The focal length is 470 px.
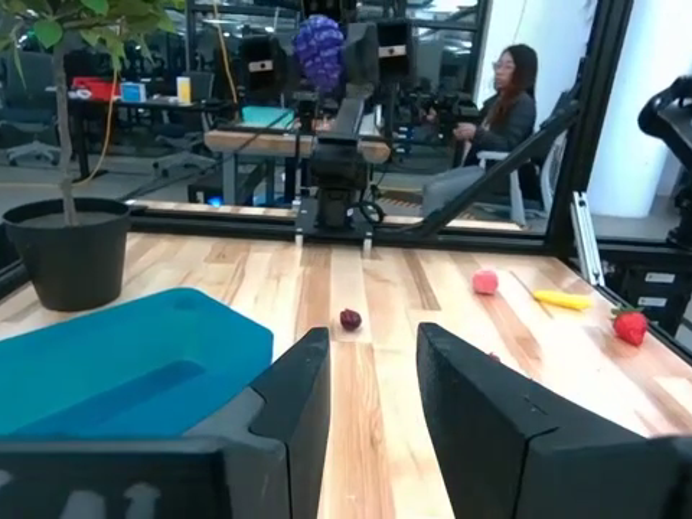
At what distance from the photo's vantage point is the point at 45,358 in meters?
0.323

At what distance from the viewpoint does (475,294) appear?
61.8 cm

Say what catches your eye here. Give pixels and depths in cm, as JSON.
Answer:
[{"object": "tupperware", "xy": [107, 361], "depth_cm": 36.0}]

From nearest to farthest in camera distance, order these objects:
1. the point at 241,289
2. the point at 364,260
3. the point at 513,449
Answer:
1. the point at 513,449
2. the point at 241,289
3. the point at 364,260

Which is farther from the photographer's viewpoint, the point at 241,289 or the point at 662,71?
the point at 662,71

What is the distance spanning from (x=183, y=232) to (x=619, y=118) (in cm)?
451.9

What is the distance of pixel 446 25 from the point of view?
13.701 ft

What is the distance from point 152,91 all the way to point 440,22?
8.532ft

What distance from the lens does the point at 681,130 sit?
0.795 m

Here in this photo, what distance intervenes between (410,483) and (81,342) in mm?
260

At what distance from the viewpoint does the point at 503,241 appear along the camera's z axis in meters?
0.793

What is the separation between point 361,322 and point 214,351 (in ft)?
0.552

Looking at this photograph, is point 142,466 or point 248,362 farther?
point 248,362

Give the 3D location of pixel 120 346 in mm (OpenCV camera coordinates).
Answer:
(-182, 70, 366)

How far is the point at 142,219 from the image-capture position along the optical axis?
75.5cm

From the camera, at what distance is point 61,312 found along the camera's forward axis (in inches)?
19.23

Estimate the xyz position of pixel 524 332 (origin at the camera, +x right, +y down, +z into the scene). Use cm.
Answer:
(20.0, 8.2, 53.3)

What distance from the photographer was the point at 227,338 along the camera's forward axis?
0.384m
